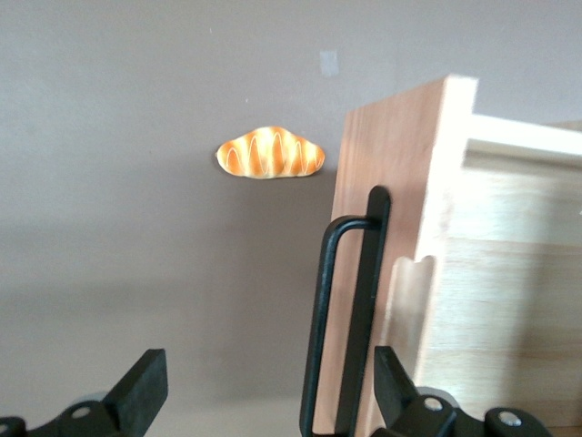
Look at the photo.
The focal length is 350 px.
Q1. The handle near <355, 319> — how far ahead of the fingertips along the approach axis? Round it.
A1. 6 centimetres

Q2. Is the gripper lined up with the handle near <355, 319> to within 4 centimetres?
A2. no

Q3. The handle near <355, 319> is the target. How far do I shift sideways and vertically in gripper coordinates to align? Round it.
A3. 5 centimetres to the right, 2 centimetres down

